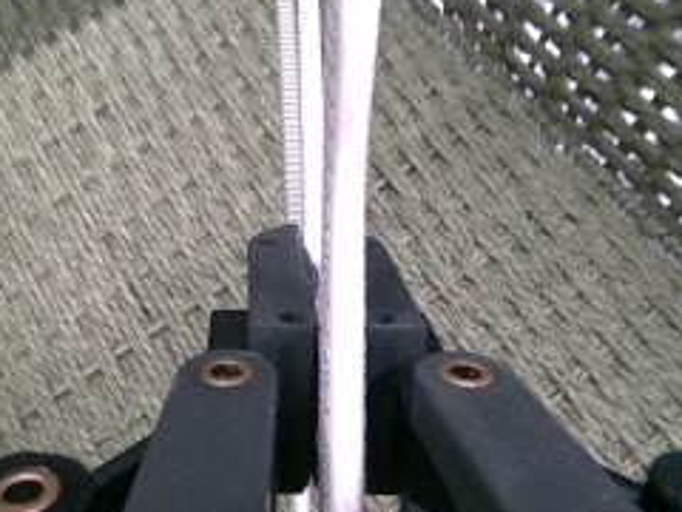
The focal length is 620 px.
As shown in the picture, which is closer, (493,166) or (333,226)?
(333,226)

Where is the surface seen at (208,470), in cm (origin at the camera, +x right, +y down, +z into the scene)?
(-1.3, 2.1, 5.9)

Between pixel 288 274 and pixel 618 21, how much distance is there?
6.10 inches

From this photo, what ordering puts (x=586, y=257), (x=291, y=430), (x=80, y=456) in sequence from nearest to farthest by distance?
(x=291, y=430)
(x=80, y=456)
(x=586, y=257)

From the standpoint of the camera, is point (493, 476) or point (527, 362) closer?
point (493, 476)

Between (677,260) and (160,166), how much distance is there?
197mm

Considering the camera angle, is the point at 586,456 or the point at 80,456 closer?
the point at 586,456

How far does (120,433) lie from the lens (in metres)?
0.204

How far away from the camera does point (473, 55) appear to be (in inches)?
10.47

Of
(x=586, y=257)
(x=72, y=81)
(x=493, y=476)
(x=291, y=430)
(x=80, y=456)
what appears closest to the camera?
(x=493, y=476)

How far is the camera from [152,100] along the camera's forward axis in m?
0.259

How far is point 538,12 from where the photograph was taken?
22.6cm

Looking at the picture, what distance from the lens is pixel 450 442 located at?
0.069 metres

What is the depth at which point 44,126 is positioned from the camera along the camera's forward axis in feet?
0.836

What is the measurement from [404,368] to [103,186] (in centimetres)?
19.3

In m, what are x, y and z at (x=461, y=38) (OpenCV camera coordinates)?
(0.049, -0.090, 0.268)

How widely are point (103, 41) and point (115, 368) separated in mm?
152

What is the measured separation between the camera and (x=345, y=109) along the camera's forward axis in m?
0.070

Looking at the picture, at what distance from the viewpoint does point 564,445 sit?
67 mm

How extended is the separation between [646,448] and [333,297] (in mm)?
174

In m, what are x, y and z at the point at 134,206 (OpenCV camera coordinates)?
(-0.082, -0.020, 0.239)

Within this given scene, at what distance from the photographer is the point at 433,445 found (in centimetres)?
7.3

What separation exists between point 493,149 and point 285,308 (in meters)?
0.180
